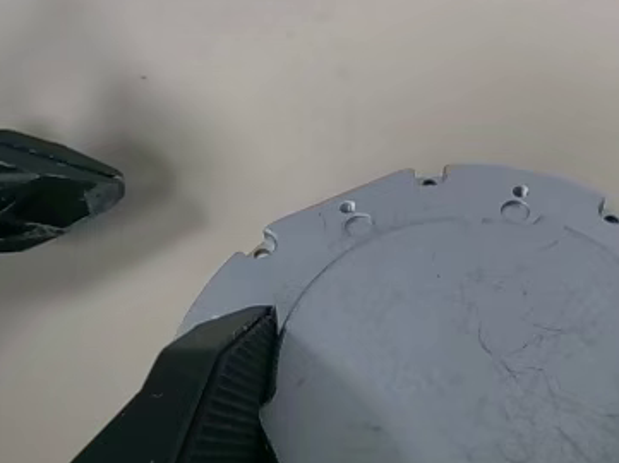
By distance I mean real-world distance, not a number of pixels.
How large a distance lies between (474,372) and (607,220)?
0.04 meters

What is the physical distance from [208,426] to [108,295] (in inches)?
5.38

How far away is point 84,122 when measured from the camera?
9.87 inches

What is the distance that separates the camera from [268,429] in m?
0.09

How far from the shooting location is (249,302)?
105 mm

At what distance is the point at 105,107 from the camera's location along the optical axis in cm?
25.3

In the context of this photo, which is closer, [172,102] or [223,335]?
[223,335]

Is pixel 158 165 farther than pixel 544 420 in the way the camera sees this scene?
Yes

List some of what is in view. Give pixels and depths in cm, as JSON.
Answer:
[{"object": "lid", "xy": [475, 417], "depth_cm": 8.3}]

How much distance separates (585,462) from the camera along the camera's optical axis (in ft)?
0.26

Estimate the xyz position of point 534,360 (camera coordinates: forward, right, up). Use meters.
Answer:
(0.087, 0.031, -0.018)

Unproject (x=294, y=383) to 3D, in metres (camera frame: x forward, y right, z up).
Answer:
(0.090, -0.002, -0.021)

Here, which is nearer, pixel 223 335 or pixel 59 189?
pixel 223 335

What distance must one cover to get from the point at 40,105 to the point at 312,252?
19.7 cm

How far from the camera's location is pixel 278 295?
10.4cm

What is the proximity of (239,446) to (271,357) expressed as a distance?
0.02 metres

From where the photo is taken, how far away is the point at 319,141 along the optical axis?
20.6 centimetres

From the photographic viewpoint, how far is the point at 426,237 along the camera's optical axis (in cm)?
10.2
